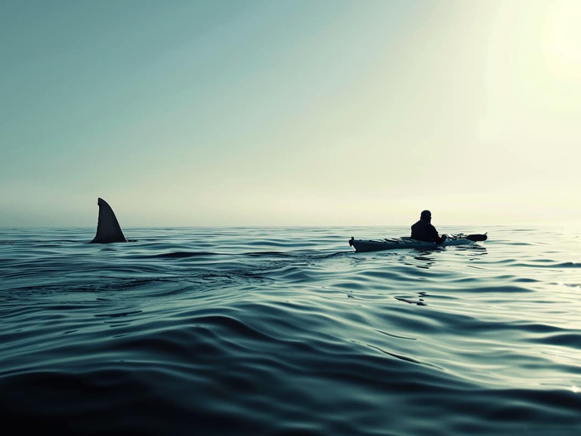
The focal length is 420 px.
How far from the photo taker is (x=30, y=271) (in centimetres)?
1262

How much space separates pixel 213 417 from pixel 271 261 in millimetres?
13441

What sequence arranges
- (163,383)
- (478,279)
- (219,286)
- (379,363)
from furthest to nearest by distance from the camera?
(478,279)
(219,286)
(379,363)
(163,383)

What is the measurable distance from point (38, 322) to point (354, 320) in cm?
478

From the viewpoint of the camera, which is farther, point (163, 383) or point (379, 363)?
point (379, 363)

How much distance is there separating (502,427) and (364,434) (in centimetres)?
103

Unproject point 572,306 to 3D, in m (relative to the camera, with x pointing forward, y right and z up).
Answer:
(8.27, 5.43, -1.71)

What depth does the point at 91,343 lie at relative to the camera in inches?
185

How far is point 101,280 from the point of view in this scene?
10.6 m

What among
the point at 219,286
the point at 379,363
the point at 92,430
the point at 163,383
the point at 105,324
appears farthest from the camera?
the point at 219,286

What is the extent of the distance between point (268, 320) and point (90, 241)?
23.8 metres

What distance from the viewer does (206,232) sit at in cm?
5013

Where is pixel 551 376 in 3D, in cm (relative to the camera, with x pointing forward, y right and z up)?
(423, 258, -156)

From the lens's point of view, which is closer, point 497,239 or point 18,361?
point 18,361

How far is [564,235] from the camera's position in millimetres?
47226

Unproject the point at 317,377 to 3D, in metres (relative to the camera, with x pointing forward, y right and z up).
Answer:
(3.92, 0.25, -1.49)

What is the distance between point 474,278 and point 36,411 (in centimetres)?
1170

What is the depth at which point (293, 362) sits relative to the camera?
4.34 metres

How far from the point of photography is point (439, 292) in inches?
381

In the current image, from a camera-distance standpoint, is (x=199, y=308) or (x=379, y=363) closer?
(x=379, y=363)

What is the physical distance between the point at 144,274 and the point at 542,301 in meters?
9.96

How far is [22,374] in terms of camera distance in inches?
141

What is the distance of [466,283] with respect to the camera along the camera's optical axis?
11184 mm
